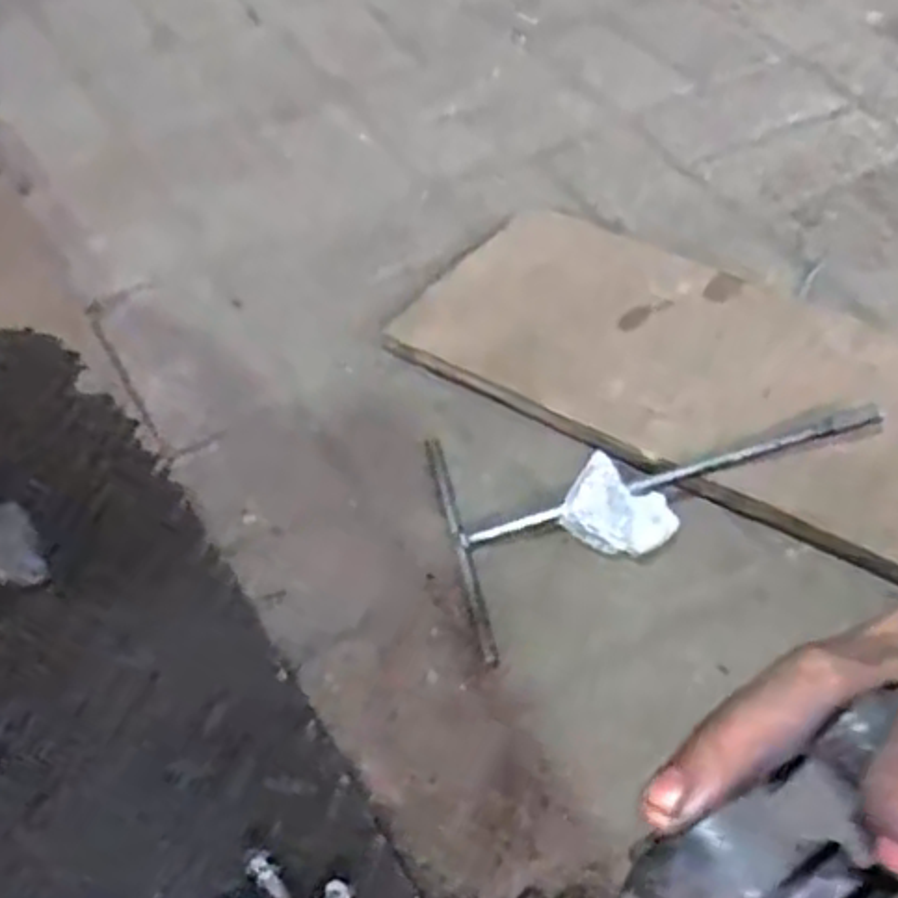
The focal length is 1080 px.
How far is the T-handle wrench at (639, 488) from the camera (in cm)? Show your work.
Edges: (424, 454), (882, 419)
Actual size parallel to the image plane ≈ 31.4 cm
Size in the image = √((882 − 424)² + (454 − 419)²) = 459 px
Depth = focal length × actual size / size in the image = 1080 × 31.4 / 459 = 73.9 cm
